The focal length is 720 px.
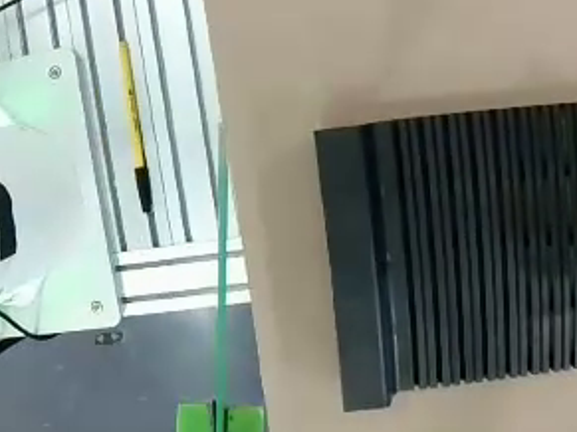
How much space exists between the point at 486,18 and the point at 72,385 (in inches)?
49.41

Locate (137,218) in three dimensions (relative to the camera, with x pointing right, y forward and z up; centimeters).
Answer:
(-13.1, 61.1, -0.2)

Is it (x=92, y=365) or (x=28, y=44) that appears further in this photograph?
(x=92, y=365)

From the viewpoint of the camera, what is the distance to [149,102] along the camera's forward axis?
59.4 cm

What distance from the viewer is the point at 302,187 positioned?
0.465 metres

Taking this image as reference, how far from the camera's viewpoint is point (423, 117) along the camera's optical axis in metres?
0.438

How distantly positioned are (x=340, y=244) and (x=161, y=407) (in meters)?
1.124

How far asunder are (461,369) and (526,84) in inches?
7.69

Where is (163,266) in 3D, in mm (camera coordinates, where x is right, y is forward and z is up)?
(-109, 616, -44)

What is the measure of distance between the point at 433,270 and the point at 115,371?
111.6 cm

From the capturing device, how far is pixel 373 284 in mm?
428

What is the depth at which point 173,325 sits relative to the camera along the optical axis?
1.411 metres

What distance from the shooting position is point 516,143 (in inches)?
17.29

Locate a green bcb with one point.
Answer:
[221,258]

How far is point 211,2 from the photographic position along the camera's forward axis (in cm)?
44.9

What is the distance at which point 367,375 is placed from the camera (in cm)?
43.5

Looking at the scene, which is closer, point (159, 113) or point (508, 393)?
point (508, 393)

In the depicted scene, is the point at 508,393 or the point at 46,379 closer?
the point at 508,393
